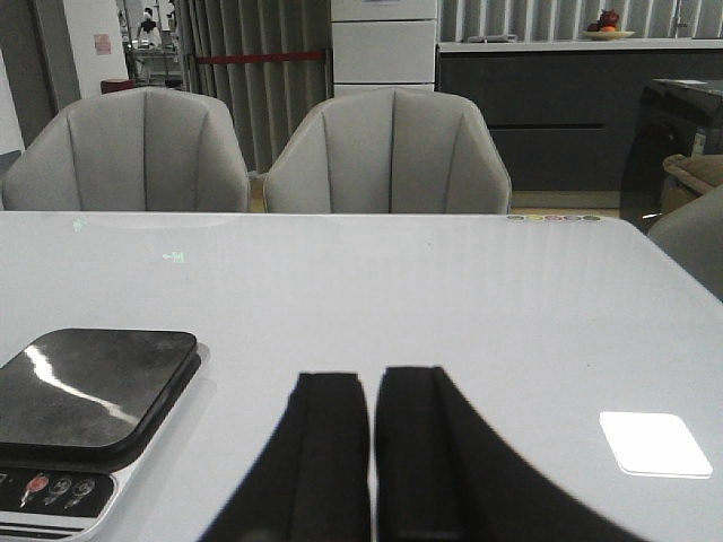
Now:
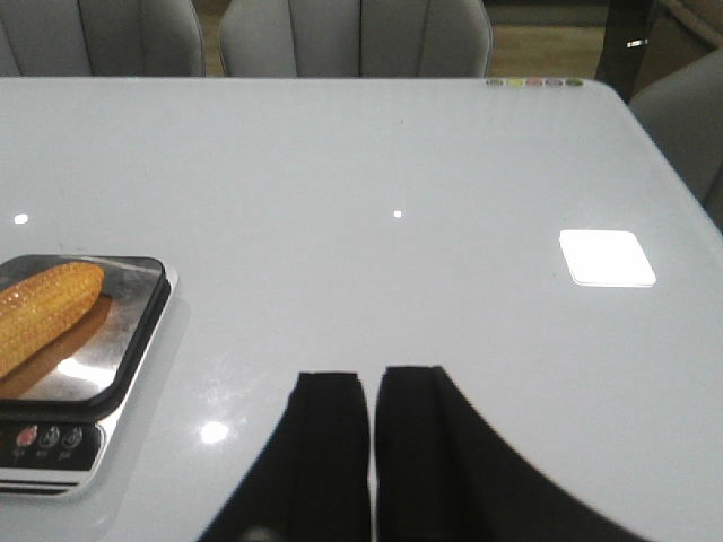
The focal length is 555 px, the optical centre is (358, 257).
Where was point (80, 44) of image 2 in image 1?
[140, 193]
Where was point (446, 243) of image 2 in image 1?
[475, 338]
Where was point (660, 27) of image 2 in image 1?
[671, 195]
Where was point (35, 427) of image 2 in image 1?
[48, 475]
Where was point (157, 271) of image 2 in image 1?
[190, 343]
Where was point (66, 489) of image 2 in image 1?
[69, 534]
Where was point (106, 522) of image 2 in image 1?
out of view
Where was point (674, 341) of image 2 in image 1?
out of view
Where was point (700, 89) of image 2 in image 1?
[715, 218]
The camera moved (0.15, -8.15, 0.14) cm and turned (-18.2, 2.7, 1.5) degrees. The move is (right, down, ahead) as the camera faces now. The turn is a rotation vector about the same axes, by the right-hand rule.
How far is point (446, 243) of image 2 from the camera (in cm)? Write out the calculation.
Same point in image 1: (475, 338)
Lens distortion: small
With the camera's turn undone = (475, 338) rotated by (18.2, -2.7, -1.5) degrees = (448, 157)
Shift in y = 157 − 243 = -86 px
Pixels from centre = 157 − 257 = -100 px
Depth = (focal length × move down − pixels from centre × move ahead) / shift = (555 × (-8.15) − (-100) × 0.14) / (-86) = (-4523.25 − (-14)) / (-86) = -4509.25 / (-86) = 52.4 cm
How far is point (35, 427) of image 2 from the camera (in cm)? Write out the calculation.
Same point in image 1: (48, 475)
Lens distortion: small
With the camera's turn undone = (48, 475) rotated by (18.2, -2.7, -1.5) degrees = (40, 299)
Shift in y = 299 − 427 = -128 px
Pixels from centre = 299 − 257 = 42 px
Depth = (focal length × move down − pixels from centre × move ahead) / shift = (555 × (-8.15) − 42 × 0.14) / (-128) = (-4523.25 − 5.88) / (-128) = -4529.13 / (-128) = 35.4 cm
